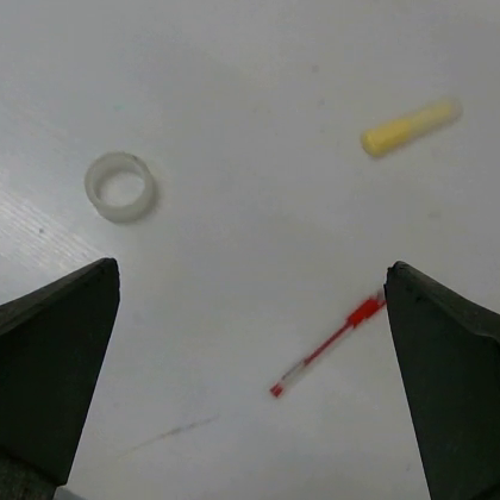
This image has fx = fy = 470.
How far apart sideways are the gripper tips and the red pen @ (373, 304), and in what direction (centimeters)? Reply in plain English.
The lateral offset of the red pen @ (373, 304) from the gripper fingertips is 9.3 centimeters to the right.
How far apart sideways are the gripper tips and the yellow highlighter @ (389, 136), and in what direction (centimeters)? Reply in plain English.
The lateral offset of the yellow highlighter @ (389, 136) from the gripper fingertips is 11.7 centimeters to the right.
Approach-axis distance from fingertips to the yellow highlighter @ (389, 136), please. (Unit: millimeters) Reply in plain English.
The forward distance from the fingertips along the gripper's axis to the yellow highlighter @ (389, 136) is 254 millimeters.
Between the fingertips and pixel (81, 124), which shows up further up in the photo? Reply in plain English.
In the photo, pixel (81, 124) appears further up.
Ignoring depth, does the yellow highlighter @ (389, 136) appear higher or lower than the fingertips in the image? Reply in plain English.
In the image, the yellow highlighter @ (389, 136) appears higher than the fingertips.
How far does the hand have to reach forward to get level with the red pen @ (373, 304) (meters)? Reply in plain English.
In the pointing direction, the distance still to close between the jaws and the red pen @ (373, 304) is 0.112 meters.
